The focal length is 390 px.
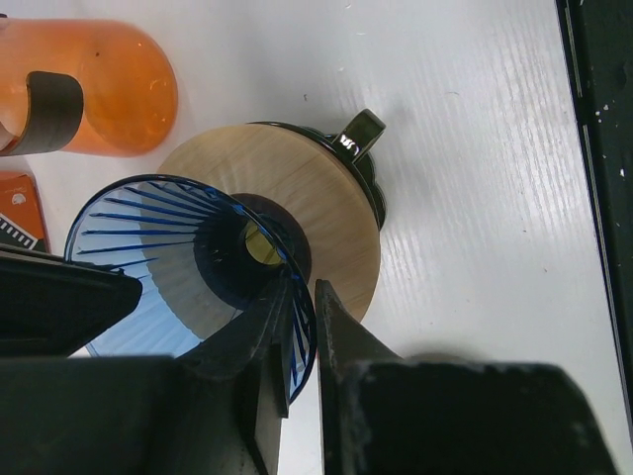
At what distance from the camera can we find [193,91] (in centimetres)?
26.3

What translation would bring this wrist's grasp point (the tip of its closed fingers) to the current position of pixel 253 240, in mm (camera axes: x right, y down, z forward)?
(-30, -16, 49)

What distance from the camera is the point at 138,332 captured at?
156 millimetres

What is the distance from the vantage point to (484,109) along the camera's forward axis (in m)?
0.222

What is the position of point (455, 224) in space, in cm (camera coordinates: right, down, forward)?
(8.6, -1.1, 24.6)

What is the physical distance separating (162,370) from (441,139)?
229mm

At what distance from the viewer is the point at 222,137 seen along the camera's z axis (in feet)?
0.551

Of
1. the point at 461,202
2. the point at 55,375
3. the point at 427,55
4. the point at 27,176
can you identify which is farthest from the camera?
the point at 27,176

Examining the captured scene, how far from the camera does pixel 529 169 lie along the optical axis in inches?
8.87

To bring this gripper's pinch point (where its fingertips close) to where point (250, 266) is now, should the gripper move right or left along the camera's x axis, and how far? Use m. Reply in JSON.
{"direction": "left", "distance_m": 0.031}

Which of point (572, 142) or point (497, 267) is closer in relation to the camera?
point (572, 142)

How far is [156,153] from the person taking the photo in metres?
0.286

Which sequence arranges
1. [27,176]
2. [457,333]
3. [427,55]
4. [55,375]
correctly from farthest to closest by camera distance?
[27,176], [457,333], [427,55], [55,375]

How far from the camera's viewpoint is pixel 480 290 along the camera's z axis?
0.836ft

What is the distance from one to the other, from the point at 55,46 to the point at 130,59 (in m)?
0.045

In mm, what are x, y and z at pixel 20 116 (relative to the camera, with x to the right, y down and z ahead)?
(-139, -58, 178)

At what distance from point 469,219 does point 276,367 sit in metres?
0.207

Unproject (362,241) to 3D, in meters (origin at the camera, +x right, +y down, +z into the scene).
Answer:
(0.018, 0.000, 0.164)

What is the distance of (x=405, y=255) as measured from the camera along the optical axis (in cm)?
26.1

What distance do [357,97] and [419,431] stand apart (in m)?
0.232

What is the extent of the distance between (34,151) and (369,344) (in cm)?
20.8

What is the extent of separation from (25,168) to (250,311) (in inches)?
12.82

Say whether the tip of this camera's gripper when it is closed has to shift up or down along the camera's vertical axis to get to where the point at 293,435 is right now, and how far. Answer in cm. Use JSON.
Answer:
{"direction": "down", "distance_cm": 3.0}

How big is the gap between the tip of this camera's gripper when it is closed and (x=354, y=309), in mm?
31

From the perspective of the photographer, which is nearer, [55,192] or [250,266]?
[250,266]

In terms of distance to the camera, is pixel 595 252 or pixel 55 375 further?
pixel 595 252

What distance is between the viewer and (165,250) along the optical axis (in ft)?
0.552
